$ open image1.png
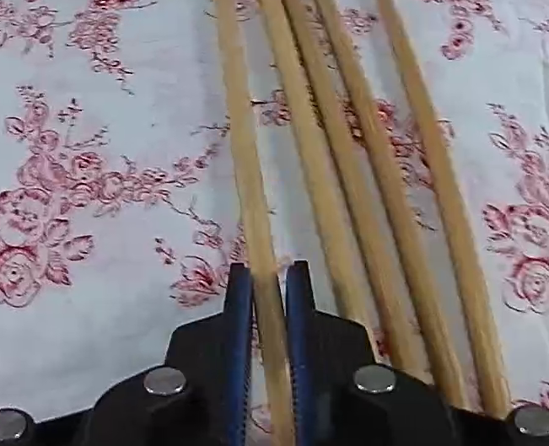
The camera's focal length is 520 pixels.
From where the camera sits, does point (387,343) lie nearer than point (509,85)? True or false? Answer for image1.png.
True.
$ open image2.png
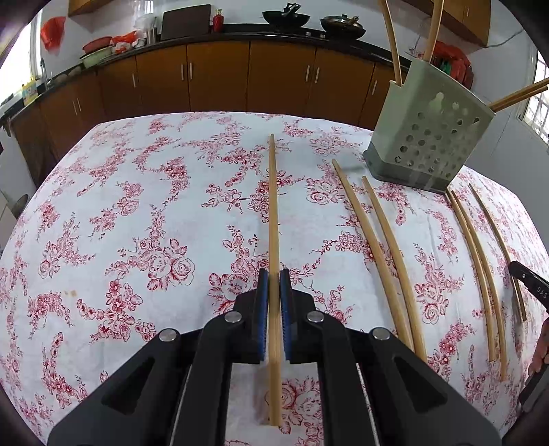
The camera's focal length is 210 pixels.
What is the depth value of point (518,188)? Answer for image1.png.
153 millimetres.
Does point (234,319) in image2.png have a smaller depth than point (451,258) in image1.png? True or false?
True.
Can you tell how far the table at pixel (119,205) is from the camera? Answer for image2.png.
153 millimetres.
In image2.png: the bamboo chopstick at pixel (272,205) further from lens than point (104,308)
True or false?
True.
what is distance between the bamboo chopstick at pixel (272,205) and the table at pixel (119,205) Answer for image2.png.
137 millimetres.
